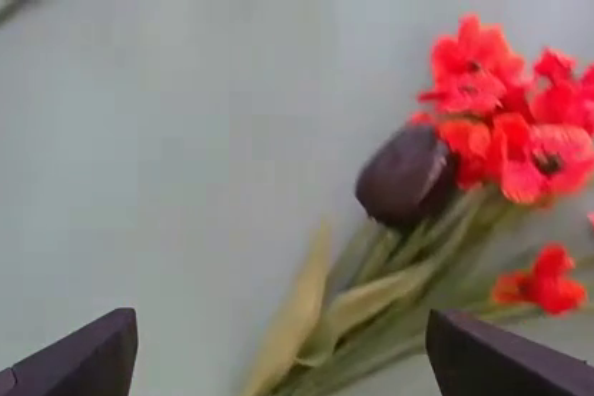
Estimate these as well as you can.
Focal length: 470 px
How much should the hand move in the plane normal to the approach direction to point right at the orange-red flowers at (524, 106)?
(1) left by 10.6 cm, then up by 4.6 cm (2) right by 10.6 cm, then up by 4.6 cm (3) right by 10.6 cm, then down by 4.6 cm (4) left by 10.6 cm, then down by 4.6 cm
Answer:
2
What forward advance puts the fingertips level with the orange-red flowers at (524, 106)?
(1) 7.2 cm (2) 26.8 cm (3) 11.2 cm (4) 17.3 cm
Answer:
3
